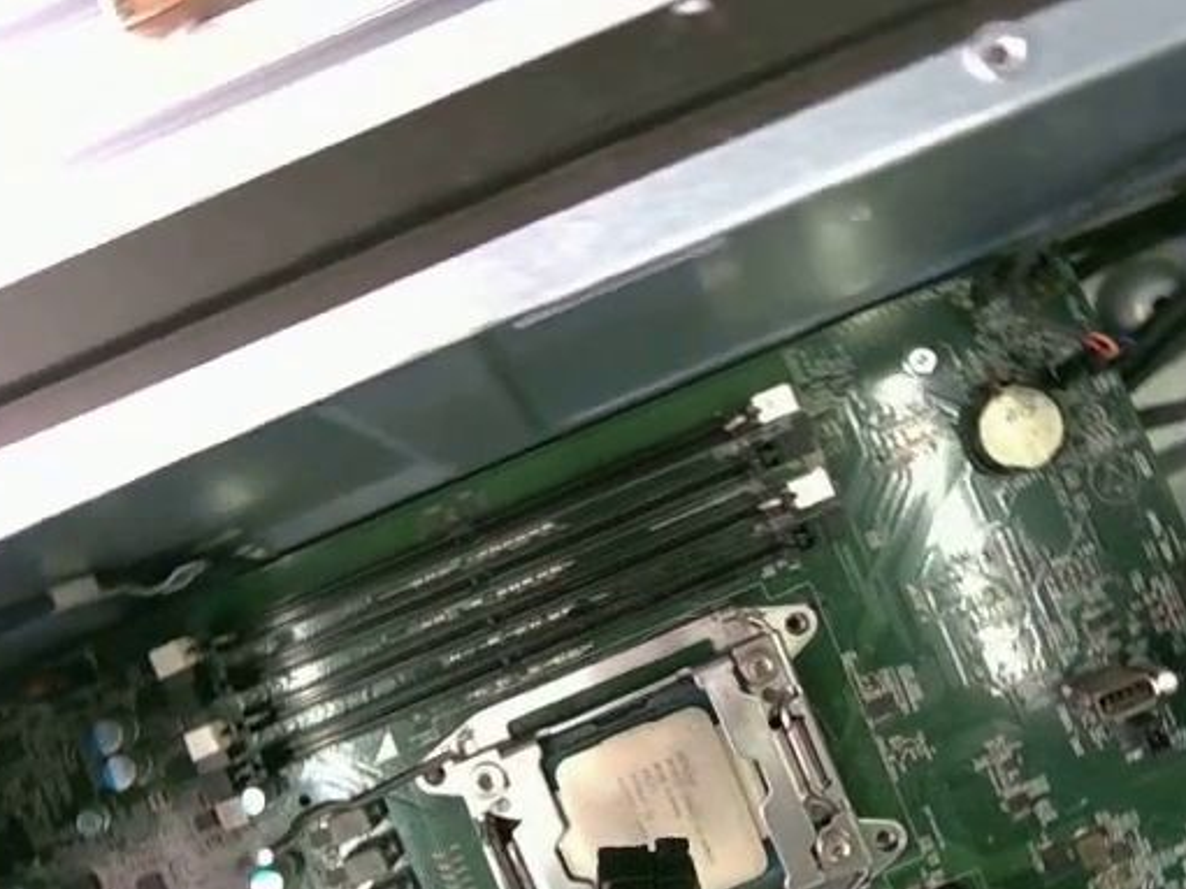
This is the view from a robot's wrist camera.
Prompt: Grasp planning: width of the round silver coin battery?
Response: 2.2 centimetres.

